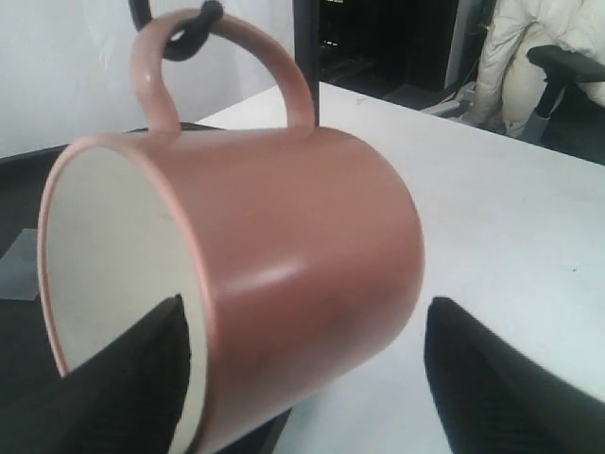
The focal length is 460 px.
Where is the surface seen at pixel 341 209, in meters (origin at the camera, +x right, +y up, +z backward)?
(0.011, -0.001, -0.119)

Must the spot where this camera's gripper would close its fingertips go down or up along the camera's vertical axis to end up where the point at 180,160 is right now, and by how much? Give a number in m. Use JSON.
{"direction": "up", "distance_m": 0.042}

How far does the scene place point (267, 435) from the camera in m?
0.300

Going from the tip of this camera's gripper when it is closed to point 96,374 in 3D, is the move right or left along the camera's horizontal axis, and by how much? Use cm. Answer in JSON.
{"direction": "left", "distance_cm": 3.7}

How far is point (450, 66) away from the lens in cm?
220.3

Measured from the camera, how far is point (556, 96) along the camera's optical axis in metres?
1.250

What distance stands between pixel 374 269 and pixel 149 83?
0.240 feet

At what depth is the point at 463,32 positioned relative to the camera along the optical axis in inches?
84.14

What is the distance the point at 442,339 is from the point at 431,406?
262 mm

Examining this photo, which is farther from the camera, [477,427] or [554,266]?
[554,266]

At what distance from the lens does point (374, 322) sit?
12.5 centimetres

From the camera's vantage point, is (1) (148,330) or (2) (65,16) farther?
(2) (65,16)

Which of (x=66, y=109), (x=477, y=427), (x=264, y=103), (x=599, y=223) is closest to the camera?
(x=477, y=427)

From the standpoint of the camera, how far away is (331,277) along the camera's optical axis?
4.31 inches

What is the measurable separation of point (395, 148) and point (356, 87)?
1835 millimetres

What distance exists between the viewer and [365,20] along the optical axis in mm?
2508

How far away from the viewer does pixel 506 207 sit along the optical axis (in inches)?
20.73

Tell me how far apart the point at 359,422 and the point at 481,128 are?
1.493 m

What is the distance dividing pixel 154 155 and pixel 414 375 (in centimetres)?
31.3

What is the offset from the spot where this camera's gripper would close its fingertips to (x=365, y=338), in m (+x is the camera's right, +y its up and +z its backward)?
(0.016, -0.003, -0.005)

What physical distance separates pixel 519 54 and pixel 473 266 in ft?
3.641

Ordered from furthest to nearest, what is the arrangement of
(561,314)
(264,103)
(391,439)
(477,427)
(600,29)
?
(600,29)
(264,103)
(561,314)
(391,439)
(477,427)

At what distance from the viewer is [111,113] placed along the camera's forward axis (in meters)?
0.636

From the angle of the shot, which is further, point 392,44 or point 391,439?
point 392,44

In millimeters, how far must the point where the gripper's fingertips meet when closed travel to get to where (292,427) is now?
237

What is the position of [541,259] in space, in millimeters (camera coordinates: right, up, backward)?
(233, -52, -456)

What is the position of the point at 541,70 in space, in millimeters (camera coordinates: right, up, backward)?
(657, 371, -1283)
